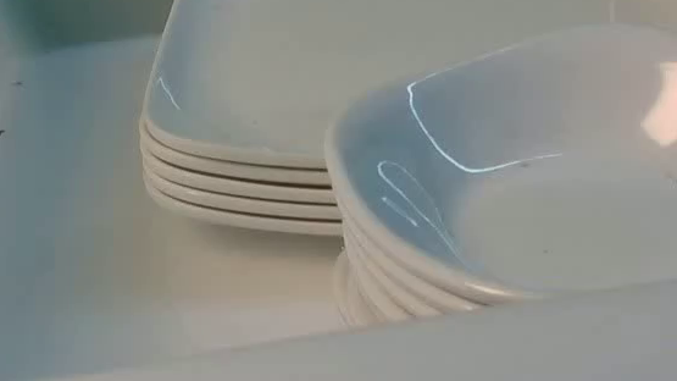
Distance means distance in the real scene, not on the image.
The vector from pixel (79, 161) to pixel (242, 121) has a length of 119 mm.
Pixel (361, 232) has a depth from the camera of 246 mm.
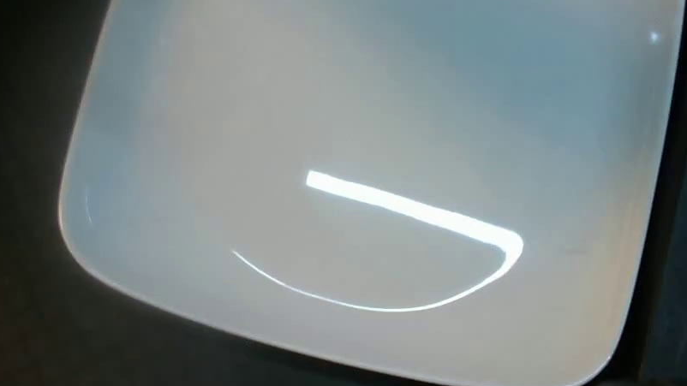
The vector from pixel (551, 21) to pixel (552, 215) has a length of 91 mm.
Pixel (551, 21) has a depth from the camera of 360 mm.
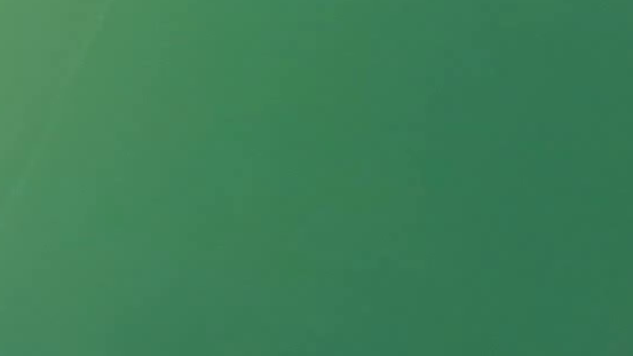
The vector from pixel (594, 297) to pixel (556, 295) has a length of 30 mm.
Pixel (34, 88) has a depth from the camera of 622 mm.
